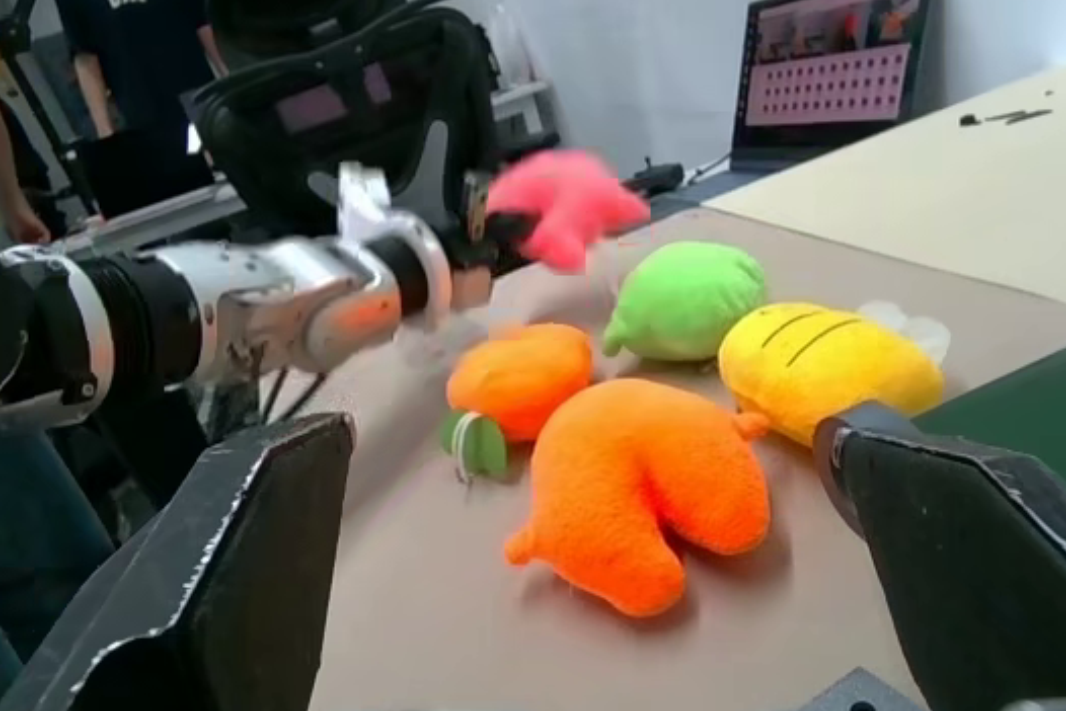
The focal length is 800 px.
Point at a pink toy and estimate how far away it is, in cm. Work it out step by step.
Pixel: (568, 191)
Endpoints: (523, 160), (596, 242)
Size in pixels = √((596 - 523)² + (242 - 160)²) = 110 px
Real size ≈ 7.0 cm
Distance = focal length × real size / size in pixels = 800 × 7.0 / 110 = 50.9 cm
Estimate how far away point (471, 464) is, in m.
0.383
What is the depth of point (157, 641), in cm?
5.6
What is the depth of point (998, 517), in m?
0.069
